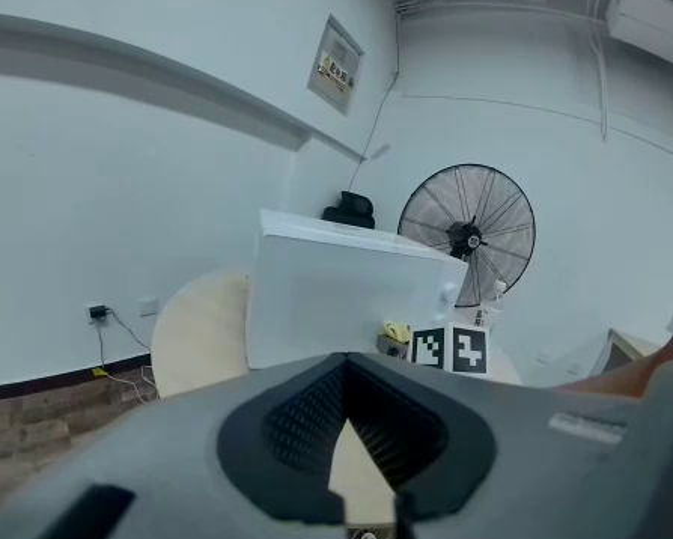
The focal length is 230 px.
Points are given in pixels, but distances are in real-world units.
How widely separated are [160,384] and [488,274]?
1336 millimetres

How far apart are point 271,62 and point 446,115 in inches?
53.07

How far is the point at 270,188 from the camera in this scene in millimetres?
1327

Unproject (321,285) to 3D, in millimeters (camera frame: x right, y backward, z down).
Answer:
(-24, -368, 26)

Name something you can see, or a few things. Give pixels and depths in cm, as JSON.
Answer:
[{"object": "microwave", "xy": [350, 291], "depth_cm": 39.1}]

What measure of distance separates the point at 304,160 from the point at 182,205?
2.568 feet

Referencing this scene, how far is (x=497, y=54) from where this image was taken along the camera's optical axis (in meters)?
1.071

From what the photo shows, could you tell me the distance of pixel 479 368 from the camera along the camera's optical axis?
240mm

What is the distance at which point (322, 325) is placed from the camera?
0.398m

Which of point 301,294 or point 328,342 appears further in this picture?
point 328,342

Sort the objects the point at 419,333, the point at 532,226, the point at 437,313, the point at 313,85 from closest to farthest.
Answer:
the point at 419,333 < the point at 437,313 < the point at 532,226 < the point at 313,85

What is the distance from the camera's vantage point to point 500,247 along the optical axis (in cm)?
102.0

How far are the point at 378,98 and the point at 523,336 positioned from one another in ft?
7.264

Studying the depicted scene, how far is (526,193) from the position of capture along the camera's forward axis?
123.1cm

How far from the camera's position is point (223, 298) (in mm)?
594

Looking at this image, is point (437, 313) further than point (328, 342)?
Yes

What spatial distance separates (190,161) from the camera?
2.949ft

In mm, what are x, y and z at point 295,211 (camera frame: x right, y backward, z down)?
(-273, -1467, -385)
